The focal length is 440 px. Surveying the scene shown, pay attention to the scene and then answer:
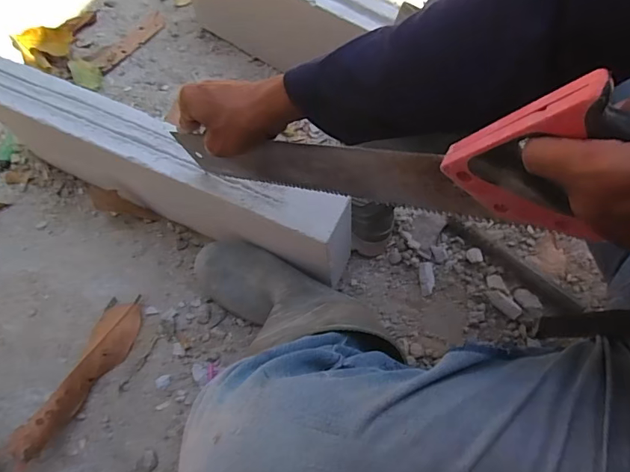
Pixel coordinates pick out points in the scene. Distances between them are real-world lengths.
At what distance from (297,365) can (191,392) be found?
0.42 metres

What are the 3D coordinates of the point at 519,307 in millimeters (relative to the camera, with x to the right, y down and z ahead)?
(301, 105, 635)

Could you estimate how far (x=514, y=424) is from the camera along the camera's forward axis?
9.66 inches

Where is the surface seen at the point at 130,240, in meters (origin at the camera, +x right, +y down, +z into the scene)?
(-0.309, 0.007, 0.769)

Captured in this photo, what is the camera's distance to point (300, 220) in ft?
1.80

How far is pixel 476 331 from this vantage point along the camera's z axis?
0.65 meters

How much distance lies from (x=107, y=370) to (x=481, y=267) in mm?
583

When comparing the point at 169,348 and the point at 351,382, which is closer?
the point at 351,382

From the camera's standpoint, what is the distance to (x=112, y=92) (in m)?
0.94

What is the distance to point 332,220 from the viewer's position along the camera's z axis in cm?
54.0

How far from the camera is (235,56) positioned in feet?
3.15

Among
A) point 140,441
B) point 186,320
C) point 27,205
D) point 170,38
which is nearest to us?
point 140,441

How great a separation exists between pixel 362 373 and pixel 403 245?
46.8 cm

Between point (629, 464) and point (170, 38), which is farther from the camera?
point (170, 38)

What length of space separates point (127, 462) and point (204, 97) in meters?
0.49

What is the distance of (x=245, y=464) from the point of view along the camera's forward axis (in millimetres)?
208

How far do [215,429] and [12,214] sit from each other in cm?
75.7

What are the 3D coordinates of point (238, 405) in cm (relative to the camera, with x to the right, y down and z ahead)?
(-3.9, 8.7, 22.9)

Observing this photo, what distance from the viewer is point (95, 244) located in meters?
0.77

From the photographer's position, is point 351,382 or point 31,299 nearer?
point 351,382

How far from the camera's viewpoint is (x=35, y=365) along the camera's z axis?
2.210 ft

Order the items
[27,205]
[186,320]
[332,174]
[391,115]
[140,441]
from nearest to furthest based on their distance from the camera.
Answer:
[391,115]
[332,174]
[140,441]
[186,320]
[27,205]

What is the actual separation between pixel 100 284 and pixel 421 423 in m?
0.63
